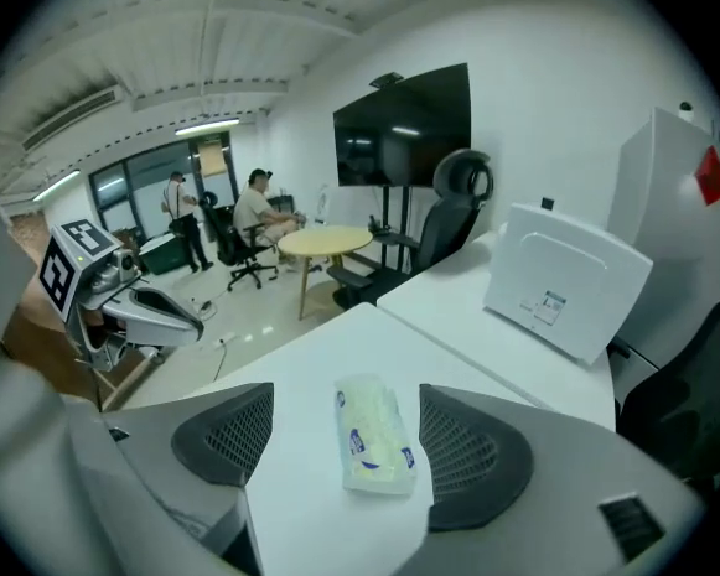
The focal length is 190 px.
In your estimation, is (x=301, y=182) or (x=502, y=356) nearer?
(x=502, y=356)

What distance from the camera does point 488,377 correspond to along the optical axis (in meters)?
0.361

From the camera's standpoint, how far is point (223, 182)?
442.5 centimetres

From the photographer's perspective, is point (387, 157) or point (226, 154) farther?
point (226, 154)

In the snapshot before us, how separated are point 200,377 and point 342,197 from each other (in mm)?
3124

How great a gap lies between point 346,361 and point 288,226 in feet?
8.169

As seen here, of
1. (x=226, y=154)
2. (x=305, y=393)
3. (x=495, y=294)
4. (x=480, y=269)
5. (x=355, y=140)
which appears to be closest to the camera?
(x=305, y=393)

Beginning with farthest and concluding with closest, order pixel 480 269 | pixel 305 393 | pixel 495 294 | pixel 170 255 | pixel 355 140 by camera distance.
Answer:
pixel 170 255 → pixel 355 140 → pixel 480 269 → pixel 495 294 → pixel 305 393

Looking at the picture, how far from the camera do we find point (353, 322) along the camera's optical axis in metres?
0.517

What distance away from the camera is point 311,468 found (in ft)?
0.714

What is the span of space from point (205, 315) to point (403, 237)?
2545 mm

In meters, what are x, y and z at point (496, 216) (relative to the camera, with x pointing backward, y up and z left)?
(-1.540, 0.685, -1.299)

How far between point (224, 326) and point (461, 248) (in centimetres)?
236.9

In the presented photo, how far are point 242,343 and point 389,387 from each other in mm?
1812

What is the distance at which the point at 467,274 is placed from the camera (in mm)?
762

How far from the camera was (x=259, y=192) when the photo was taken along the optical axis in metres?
2.226

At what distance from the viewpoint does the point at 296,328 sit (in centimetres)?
185.9

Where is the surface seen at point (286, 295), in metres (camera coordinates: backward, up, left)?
(-2.353, -0.095, 0.970)

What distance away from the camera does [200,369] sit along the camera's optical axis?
1285mm

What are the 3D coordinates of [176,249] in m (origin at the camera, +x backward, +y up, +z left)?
(-2.880, 0.898, 3.892)

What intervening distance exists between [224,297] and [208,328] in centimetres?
65.2

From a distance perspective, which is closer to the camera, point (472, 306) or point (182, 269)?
point (472, 306)

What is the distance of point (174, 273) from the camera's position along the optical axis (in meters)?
2.955
